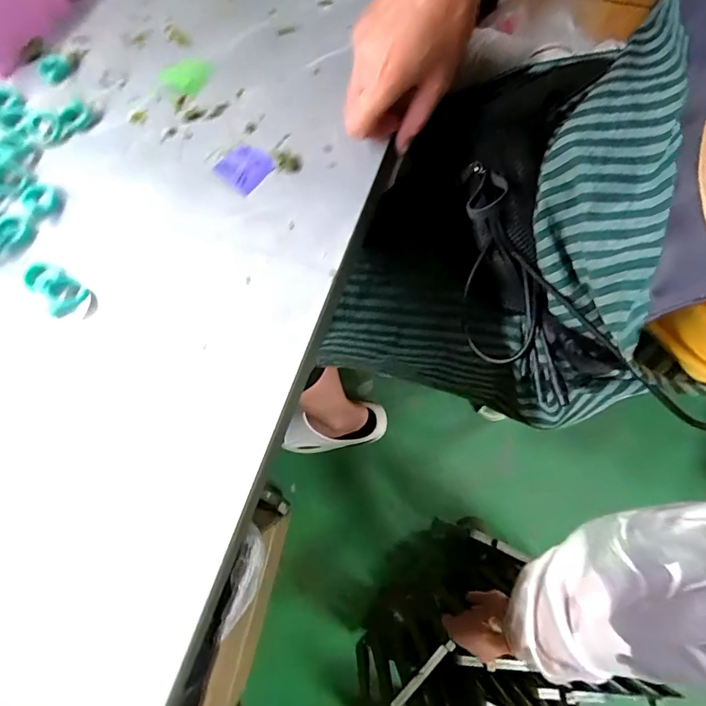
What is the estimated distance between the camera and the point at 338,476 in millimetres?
949

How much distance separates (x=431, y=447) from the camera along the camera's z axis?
0.946 m

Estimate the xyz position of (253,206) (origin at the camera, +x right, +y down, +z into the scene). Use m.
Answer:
(-0.082, -0.120, 0.330)

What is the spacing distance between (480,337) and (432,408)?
50.8 cm

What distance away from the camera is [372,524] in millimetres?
941

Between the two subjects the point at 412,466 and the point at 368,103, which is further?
the point at 412,466

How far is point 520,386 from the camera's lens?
45.3 cm

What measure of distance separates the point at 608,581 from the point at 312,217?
0.376 meters

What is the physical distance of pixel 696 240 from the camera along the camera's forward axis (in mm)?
192

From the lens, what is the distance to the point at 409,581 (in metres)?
0.900

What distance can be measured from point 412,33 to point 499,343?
29.0 centimetres

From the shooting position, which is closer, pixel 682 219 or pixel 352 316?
pixel 682 219

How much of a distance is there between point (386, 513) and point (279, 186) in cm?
79.9

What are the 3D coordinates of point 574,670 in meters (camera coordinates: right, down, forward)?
(0.201, 0.289, 0.404)

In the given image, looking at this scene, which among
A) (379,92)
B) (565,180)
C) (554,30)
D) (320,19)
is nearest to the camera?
(379,92)

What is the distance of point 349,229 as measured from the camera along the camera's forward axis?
321 mm

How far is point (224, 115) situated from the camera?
1.188 feet

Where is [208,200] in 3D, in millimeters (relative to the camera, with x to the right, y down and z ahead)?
(-119, -125, 330)

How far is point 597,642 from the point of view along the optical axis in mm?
348

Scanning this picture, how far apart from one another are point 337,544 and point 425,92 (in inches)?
34.51

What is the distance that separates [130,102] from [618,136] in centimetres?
42.0

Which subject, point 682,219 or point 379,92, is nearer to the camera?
point 682,219

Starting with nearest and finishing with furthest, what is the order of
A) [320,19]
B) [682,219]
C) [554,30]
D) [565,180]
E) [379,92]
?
[682,219] < [379,92] < [565,180] < [320,19] < [554,30]
